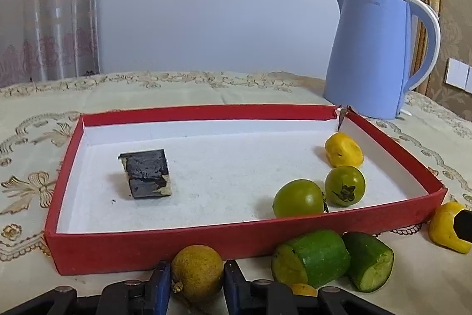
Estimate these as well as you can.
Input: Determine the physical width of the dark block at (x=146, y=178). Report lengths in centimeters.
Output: Approx. 3.0 cm.
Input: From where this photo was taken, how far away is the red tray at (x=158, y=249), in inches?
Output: Approx. 6.6 in.
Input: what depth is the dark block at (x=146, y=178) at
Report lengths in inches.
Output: Approx. 8.5 in.
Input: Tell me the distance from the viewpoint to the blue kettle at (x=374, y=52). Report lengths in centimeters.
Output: Approx. 41.4 cm.
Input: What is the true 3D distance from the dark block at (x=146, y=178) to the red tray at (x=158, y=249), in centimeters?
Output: Approx. 6.6 cm.
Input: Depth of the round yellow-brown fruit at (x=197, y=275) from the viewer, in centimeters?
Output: Approx. 13.5 cm.
